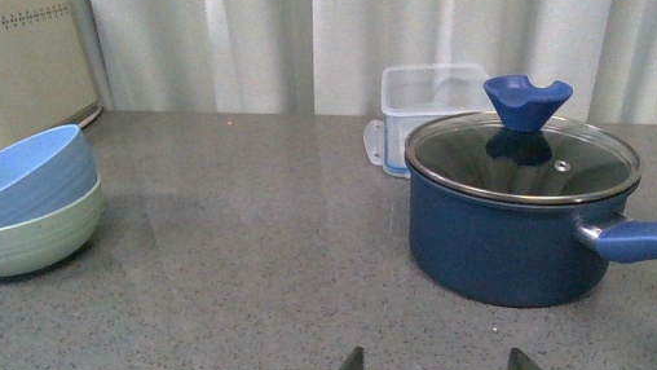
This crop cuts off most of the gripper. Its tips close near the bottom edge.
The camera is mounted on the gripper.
Prompt: how much do we shift the wrist sideways to center the fingers on the pot located at (519, 223)
Report lengths in centimeters.
Response: right by 7.6 centimetres

Prompt: how far is the blue bowl located at (42, 174) away from the gripper tips
Report lengths in centimeters.
Response: 36.0 centimetres

Prompt: Ignoring left-right and up-down, how far ahead of the fingers along the gripper's axis is the pot located at (519, 223) in centimeters?
Response: 20.9 centimetres

